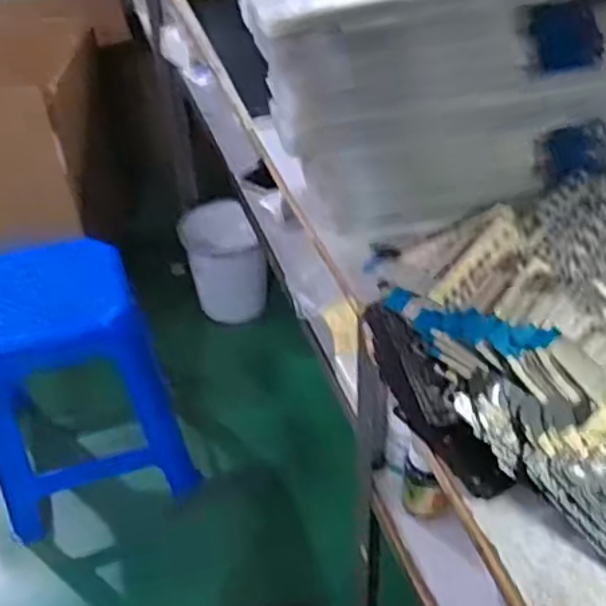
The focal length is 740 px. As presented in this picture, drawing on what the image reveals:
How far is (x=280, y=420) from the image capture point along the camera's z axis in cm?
163.3

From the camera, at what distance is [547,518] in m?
0.486

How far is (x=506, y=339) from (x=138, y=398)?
0.945m

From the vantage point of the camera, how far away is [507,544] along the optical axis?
18.88 inches

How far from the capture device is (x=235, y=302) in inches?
73.08

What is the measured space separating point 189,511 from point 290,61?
1.065 metres

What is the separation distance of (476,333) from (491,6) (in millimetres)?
341

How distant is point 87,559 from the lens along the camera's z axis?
4.651ft

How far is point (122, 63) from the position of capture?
1912 mm

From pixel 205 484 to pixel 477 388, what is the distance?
1106 mm

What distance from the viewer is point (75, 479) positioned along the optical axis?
4.860 feet

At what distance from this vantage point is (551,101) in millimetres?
722

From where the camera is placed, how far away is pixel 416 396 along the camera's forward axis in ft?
1.734

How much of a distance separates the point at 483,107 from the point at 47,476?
44.67 inches

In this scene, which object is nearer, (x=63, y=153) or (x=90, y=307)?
(x=90, y=307)

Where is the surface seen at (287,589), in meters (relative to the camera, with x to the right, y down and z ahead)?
(-0.022, 0.507, 1.305)

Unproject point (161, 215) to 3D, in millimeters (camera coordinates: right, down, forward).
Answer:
(-366, -230, 2044)

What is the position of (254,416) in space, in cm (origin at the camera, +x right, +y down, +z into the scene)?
(-10.1, 25.6, 167.1)

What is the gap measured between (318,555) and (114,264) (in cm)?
64.6

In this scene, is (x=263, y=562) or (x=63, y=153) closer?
(x=263, y=562)
